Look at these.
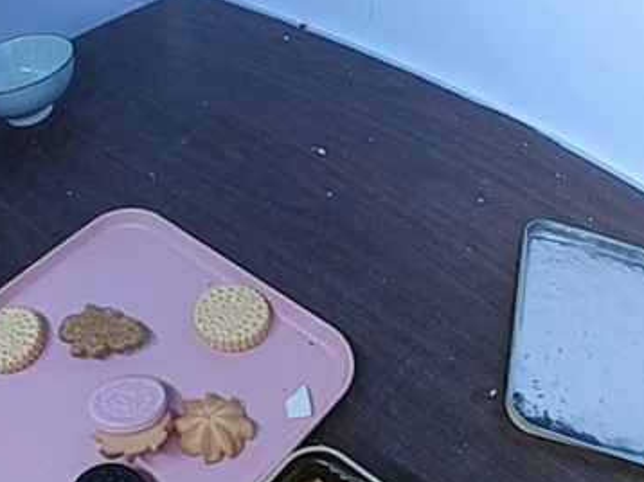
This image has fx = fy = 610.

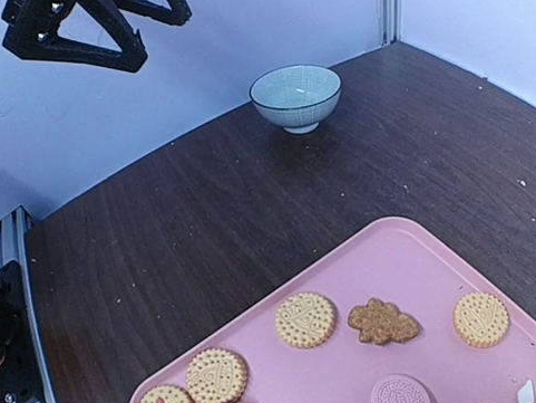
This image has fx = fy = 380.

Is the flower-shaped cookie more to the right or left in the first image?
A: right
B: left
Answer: B: left
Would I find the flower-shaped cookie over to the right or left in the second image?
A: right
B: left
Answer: A: right
